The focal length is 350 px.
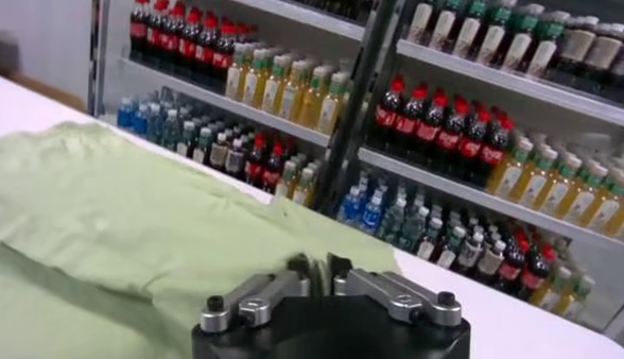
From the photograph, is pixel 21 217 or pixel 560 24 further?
pixel 560 24

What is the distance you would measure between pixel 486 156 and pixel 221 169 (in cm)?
93.0

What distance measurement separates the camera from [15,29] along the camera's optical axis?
2186mm

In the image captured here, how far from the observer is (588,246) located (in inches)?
55.15

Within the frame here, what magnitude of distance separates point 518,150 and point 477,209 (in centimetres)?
35.4

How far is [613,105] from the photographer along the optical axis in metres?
0.983

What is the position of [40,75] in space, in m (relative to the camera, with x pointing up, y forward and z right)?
(0.662, 2.247, -1.739)

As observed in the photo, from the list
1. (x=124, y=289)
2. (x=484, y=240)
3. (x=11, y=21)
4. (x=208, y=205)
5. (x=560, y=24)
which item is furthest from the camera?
(x=11, y=21)

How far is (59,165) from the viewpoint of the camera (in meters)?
0.426

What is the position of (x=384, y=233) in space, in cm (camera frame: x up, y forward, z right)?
(-19.0, 124.1, 25.6)

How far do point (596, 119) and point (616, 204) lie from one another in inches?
16.14

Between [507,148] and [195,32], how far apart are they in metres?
1.135

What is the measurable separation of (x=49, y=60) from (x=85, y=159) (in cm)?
231.1

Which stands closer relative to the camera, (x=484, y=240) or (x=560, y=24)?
(x=560, y=24)

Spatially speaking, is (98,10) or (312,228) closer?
(312,228)

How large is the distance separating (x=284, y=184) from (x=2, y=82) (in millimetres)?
846

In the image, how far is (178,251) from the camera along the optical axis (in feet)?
1.147

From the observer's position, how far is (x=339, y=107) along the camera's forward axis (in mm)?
1206

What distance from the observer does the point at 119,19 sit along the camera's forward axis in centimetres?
196.7

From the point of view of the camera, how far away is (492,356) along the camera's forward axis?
34.3cm

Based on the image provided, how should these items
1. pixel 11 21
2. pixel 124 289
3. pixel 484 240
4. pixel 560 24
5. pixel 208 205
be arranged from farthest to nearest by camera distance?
pixel 11 21, pixel 484 240, pixel 560 24, pixel 208 205, pixel 124 289

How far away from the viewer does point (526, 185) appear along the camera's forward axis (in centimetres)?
109.2

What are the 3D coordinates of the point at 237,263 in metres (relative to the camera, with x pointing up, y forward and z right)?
(-0.086, 0.357, -0.077)
